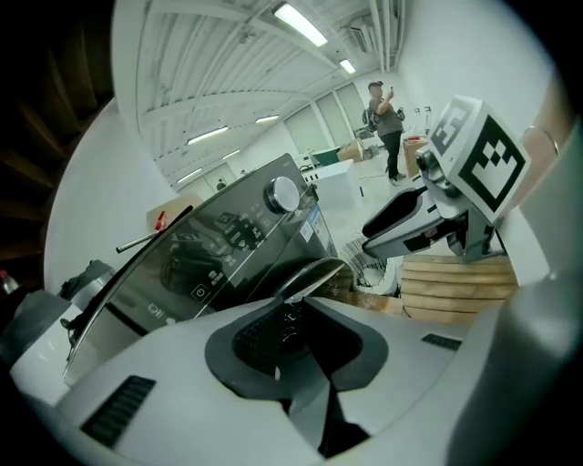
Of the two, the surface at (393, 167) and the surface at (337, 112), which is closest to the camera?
The closer one is the surface at (393, 167).
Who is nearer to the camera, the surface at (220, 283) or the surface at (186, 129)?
The surface at (220, 283) sits closer.
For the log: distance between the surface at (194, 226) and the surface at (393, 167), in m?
Around 3.14 meters.
